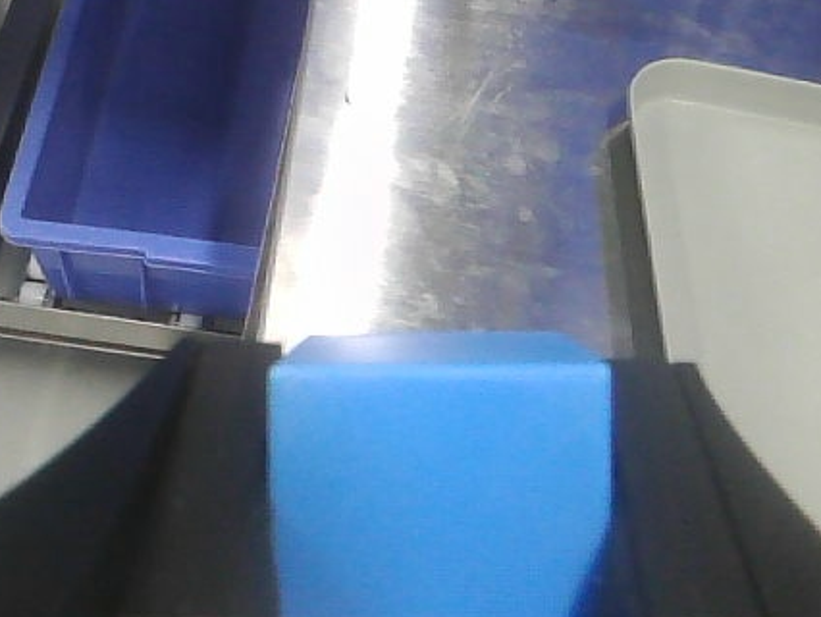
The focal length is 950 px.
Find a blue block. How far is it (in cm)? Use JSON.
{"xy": [434, 459], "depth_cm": 9.2}
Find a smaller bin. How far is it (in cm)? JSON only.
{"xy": [155, 132], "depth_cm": 105.5}
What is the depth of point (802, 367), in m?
0.34
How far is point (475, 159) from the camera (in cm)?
37.4
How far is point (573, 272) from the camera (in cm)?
35.1
